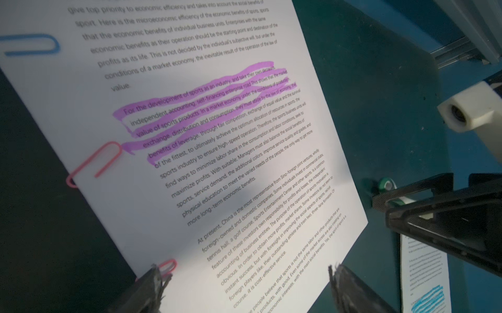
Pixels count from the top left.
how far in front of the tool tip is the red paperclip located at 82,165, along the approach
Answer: 21 mm
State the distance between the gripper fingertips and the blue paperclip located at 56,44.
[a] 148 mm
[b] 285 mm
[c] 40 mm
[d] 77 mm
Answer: a
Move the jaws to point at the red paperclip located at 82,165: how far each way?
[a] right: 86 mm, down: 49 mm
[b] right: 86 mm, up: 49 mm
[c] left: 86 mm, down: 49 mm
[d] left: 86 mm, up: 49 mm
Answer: d
